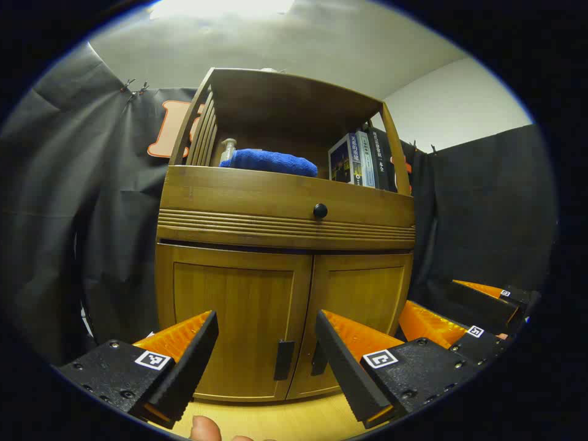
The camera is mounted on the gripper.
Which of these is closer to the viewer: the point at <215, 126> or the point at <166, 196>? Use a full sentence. In the comparison between the point at <215, 126> and the point at <166, 196>, the closer to the camera is the point at <166, 196>.
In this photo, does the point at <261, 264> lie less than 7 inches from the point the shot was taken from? no
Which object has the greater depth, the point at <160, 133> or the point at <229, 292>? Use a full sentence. Comparing the point at <160, 133> with the point at <229, 292>, the object at greater depth is the point at <160, 133>.
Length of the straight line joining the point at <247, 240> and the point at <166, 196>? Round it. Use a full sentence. The Euclidean distance from the point at <247, 240> to the point at <166, 196> measures 6 inches.
